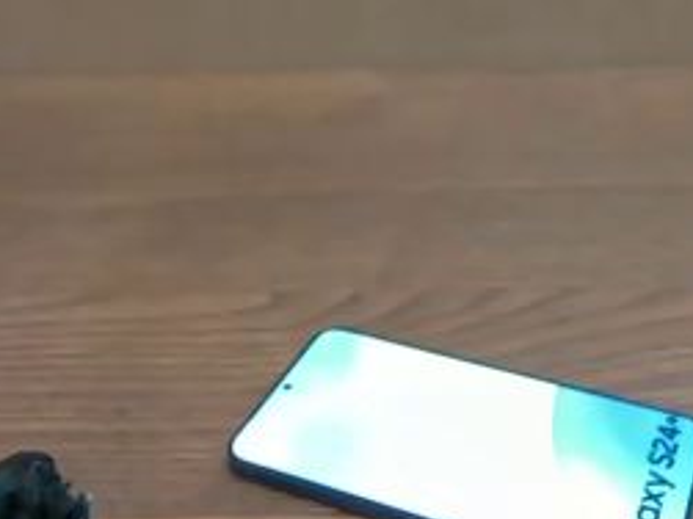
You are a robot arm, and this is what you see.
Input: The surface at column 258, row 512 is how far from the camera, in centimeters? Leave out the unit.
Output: 31.5
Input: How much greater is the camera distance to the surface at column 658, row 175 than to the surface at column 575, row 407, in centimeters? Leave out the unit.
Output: 14.6
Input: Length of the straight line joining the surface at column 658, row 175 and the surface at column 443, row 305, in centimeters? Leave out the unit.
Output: 16.0
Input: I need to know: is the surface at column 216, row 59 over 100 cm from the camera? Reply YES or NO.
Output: NO
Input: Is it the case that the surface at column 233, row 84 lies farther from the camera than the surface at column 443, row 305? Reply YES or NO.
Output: YES
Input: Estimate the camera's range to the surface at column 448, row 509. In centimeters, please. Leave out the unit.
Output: 29.5
